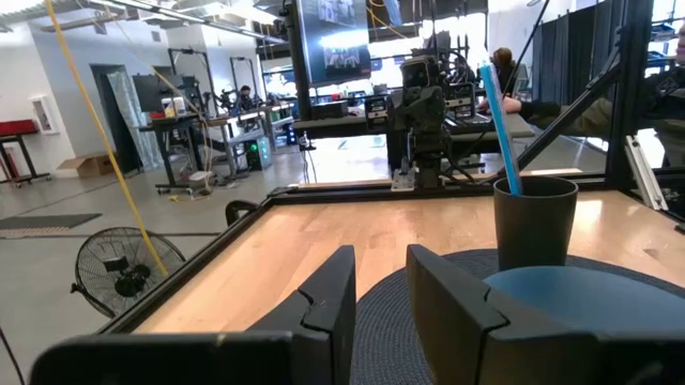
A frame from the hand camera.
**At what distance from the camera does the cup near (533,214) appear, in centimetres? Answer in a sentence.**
Seen from the camera, the cup near (533,214) lies at a depth of 32.1 cm.

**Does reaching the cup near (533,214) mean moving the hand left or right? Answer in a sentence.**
The lateral correction needed for the cup near (533,214) is to the right.

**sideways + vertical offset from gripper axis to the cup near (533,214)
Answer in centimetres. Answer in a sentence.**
Aligning the claw with the cup near (533,214) in the gripper's frame takes 16.5 cm to the right and 7.0 cm down.

